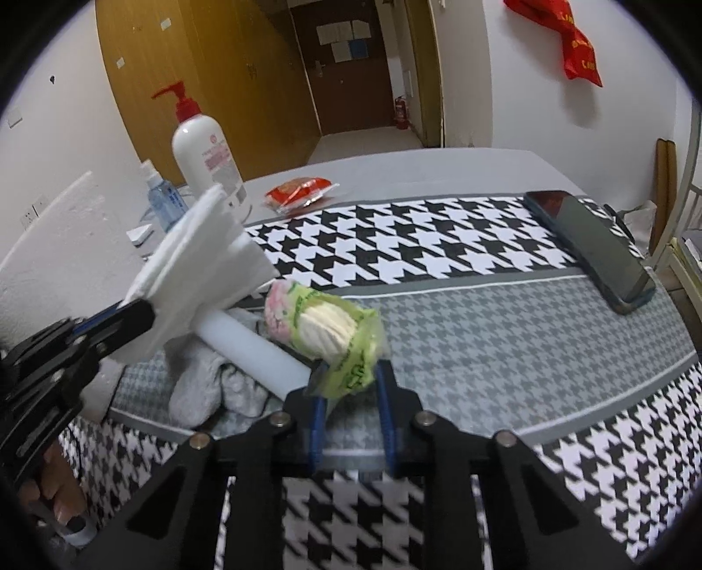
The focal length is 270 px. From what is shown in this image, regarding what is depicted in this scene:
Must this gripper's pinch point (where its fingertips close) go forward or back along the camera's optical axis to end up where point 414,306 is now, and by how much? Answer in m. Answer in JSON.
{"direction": "forward", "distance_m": 0.047}

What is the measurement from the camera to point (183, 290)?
13.1cm

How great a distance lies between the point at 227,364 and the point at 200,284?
0.05 metres

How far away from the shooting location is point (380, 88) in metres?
2.68

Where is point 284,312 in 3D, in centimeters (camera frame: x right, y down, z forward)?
(-3.3, 0.7, 12.9)

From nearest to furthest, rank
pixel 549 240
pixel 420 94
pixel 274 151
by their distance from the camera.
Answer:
pixel 549 240 → pixel 274 151 → pixel 420 94

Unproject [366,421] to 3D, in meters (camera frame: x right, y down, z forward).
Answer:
(0.008, 0.065, 0.132)

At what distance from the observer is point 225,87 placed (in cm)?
101.4

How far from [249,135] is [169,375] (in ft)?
5.48

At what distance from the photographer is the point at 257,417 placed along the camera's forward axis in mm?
139

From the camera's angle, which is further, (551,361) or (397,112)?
(397,112)

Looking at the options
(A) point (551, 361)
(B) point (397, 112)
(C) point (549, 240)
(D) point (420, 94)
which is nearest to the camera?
(A) point (551, 361)

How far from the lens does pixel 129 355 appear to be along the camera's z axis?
0.12 meters

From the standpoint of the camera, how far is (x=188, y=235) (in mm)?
114

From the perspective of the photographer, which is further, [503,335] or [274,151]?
[274,151]

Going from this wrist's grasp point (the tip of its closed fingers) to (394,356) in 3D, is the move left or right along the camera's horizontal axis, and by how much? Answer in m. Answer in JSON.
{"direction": "right", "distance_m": 0.024}

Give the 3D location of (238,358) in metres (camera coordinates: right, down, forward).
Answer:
(-0.062, 0.033, 0.136)

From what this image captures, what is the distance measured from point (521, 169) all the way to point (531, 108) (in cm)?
97.6

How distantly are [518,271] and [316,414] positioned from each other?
17.9 centimetres

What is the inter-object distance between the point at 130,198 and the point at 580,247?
175.6cm

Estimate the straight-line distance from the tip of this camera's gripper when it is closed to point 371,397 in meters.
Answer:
0.02

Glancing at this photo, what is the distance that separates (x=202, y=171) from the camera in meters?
0.23

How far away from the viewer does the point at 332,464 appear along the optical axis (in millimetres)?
119

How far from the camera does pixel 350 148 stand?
2639 mm

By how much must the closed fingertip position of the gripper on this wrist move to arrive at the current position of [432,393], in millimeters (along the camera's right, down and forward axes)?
(43, 15, 6)

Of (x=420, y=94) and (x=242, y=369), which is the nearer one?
(x=242, y=369)

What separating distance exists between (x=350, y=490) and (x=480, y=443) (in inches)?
3.00
